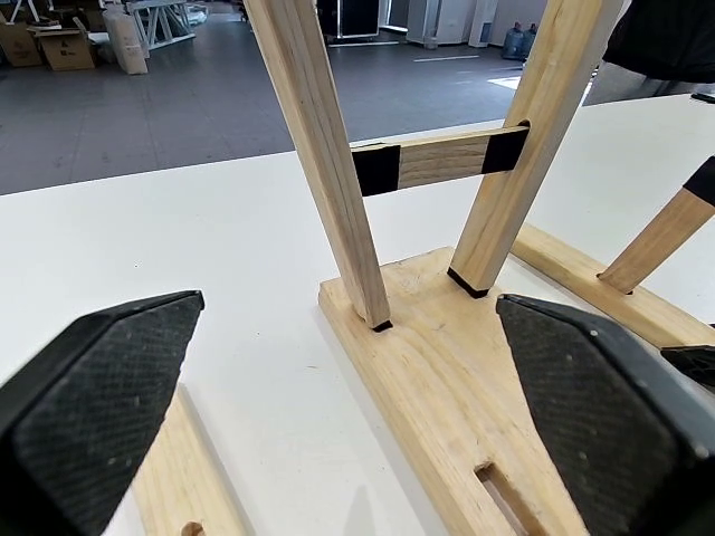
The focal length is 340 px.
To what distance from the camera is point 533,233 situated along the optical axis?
35.4cm

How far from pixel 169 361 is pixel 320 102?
4.43 inches

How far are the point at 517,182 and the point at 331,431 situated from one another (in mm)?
198

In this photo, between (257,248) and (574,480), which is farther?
(257,248)

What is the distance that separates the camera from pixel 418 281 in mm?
281

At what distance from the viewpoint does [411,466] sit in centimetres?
19.4

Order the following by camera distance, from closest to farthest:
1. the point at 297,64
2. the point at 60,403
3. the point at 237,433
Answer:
the point at 60,403 < the point at 297,64 < the point at 237,433

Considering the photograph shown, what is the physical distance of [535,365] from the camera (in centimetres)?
7.8

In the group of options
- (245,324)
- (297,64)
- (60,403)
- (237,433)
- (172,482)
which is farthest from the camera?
(245,324)

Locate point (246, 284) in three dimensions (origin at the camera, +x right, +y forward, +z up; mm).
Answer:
(-101, 307, 1)

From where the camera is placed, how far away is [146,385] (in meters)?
0.07

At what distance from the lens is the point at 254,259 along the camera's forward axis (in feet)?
1.09

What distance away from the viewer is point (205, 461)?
17.6cm

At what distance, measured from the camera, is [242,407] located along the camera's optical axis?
0.22m

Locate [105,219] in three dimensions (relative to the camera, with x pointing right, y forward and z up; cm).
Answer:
(-27.5, 37.1, 7.2)

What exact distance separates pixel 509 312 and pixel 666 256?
0.27 m

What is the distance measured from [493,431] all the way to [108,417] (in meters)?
0.19

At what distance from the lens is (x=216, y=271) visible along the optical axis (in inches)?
12.47

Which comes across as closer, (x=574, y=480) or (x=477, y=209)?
(x=574, y=480)

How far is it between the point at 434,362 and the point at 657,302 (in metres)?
0.22

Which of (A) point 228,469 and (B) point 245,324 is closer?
(A) point 228,469

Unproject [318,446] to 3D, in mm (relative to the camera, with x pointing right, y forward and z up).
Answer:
(-23, 204, -97)

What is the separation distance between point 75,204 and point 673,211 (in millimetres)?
574
